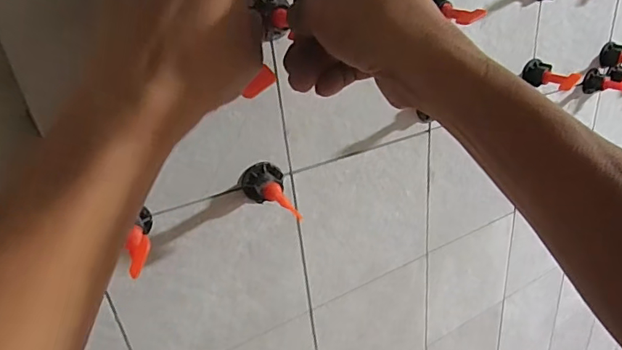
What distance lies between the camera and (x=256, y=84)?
31.7cm

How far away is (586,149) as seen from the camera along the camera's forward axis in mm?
188

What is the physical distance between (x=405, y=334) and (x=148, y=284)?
1.044 feet

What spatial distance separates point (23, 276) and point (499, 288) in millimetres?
582

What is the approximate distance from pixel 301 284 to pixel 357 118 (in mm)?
164

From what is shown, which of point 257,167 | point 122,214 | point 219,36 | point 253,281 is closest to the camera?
point 122,214

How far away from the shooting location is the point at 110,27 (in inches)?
9.83

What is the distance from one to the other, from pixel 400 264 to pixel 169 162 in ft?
0.892

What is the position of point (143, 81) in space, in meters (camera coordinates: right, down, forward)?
(-0.072, -0.041, 0.230)

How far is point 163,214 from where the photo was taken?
35.8 centimetres

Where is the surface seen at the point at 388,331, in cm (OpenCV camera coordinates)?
(9.2, 18.5, 53.1)

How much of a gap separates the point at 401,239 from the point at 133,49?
1.098ft

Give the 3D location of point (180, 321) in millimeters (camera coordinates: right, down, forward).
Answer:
(-102, 120, 398)

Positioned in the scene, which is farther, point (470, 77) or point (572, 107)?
point (572, 107)

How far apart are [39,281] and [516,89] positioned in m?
0.210

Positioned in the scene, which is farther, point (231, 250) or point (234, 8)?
point (231, 250)

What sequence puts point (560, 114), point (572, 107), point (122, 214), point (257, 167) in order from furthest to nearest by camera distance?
1. point (572, 107)
2. point (257, 167)
3. point (122, 214)
4. point (560, 114)

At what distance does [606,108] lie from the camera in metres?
0.602

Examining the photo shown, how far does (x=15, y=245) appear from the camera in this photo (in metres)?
0.201

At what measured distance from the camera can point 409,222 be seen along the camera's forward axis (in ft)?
1.606

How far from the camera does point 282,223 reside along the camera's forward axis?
40.8 centimetres

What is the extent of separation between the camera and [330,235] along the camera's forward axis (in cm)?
43.9

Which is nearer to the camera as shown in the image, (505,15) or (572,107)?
(505,15)
